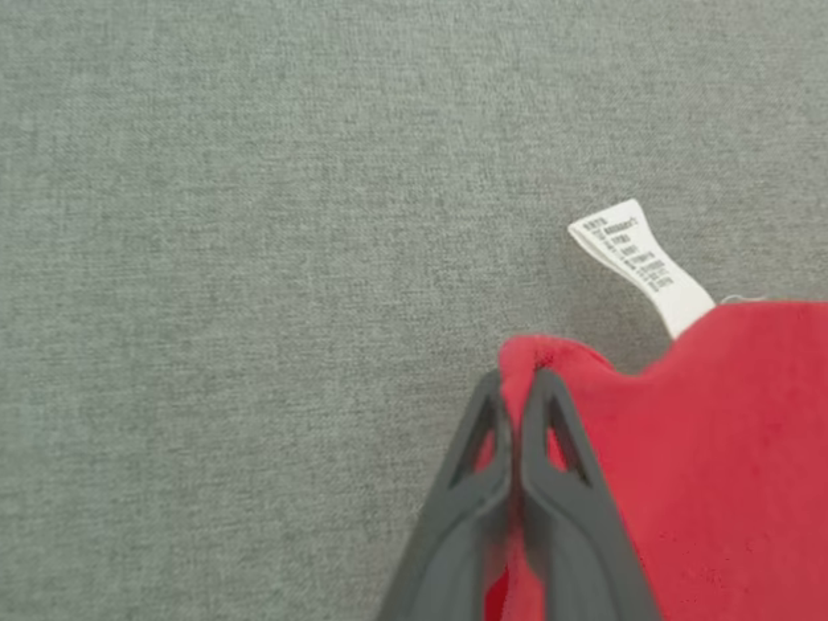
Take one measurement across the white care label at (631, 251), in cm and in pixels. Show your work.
Actual size ≈ 3.6 cm
Endpoints: (599, 212), (690, 324)
Size in the image = sqrt((690 - 599)^2 + (324 - 212)^2) = 144 px
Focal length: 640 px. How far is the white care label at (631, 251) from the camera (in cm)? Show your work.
Distance = focal length * actual size / size in the image = 640 * 3.6 / 144 = 16.0 cm
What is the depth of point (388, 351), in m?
0.15
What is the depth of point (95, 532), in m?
0.13
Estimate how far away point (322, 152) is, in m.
0.16
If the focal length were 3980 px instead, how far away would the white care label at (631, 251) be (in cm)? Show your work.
Distance = focal length * actual size / size in the image = 3980 * 3.6 / 144 = 99.5 cm
